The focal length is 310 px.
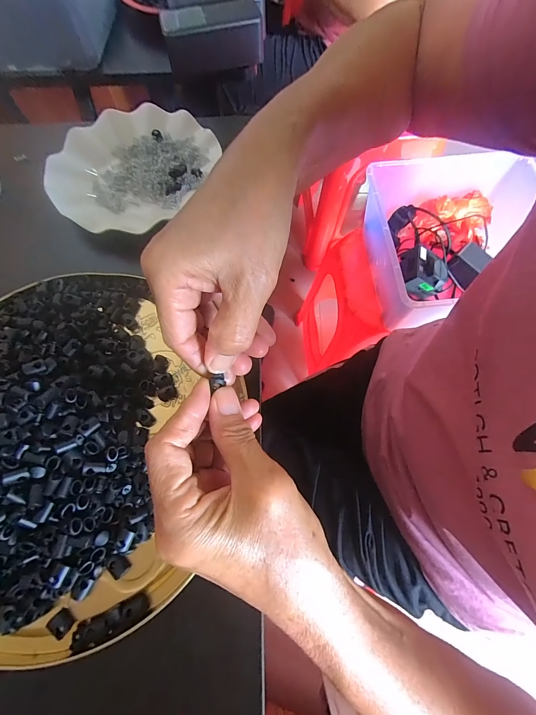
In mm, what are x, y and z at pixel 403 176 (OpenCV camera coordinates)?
(252, -338, 574)

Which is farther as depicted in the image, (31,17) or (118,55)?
(118,55)

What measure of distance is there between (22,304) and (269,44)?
27.42 inches

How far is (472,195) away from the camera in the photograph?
0.59 metres

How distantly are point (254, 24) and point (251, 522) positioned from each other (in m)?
0.57

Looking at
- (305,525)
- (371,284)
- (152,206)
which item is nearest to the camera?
(305,525)

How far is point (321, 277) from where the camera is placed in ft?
2.57

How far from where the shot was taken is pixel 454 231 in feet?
2.02

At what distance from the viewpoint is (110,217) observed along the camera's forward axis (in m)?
0.34

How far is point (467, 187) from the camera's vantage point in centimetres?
59.7

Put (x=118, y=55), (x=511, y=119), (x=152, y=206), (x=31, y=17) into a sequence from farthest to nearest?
(x=118, y=55), (x=31, y=17), (x=152, y=206), (x=511, y=119)

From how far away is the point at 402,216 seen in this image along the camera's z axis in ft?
2.07

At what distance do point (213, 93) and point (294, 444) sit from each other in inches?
20.91

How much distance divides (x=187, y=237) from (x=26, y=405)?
182 mm

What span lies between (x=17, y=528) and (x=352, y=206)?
4.354 ft

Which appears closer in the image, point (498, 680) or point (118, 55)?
point (498, 680)

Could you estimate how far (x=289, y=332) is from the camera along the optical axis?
1.08 meters

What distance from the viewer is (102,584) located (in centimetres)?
22.4

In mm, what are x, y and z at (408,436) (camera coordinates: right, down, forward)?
(138, 78, 301)

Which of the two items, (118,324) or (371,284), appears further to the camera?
(371,284)

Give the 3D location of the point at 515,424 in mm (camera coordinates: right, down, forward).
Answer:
(145, 39, 181)

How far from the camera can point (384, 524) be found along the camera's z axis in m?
0.34

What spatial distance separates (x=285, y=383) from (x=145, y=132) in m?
0.77
